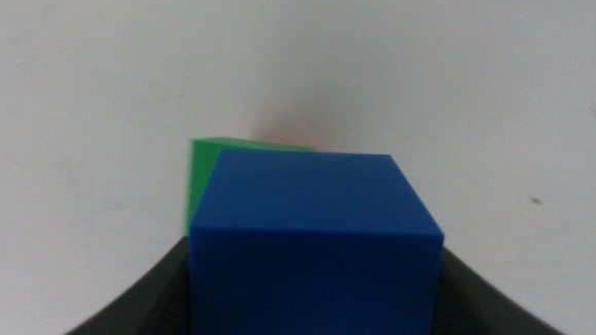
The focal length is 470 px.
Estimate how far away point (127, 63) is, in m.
0.30
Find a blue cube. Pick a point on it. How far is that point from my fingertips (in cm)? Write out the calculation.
Where the fingertips would meet: at (301, 277), depth ~ 11.9 cm
Blue cube: at (317, 235), depth ~ 9.3 cm
Ahead = object depth - fingertip depth = 9.3 - 11.9 = -2.6 cm
Right of the fingertips ~ 0.2 cm
Down from the fingertips ~ -1.5 cm
Distance = sqrt(ahead**2 + right**2 + down**2) = sqrt((-2.6)**2 + 0.2**2 + (-1.5)**2) = 3.0 cm
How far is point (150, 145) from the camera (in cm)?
29.8
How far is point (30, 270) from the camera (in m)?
0.31
